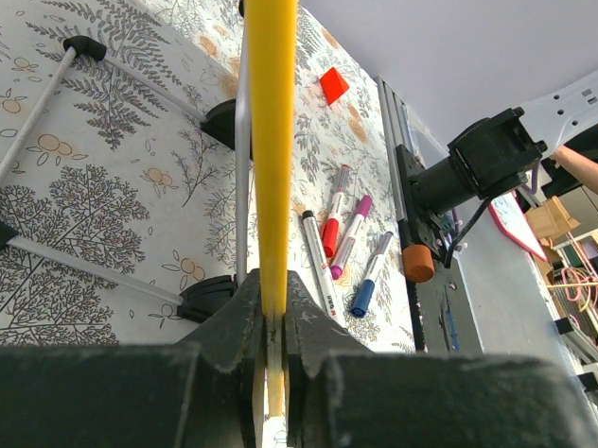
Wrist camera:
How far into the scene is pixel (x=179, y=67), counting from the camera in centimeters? 31.9 cm
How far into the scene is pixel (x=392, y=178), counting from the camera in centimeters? 55.2 cm
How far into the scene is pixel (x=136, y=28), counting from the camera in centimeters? 30.3 cm
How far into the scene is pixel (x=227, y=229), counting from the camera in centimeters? 26.8 cm
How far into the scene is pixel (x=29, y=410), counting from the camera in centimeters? 3.0 cm
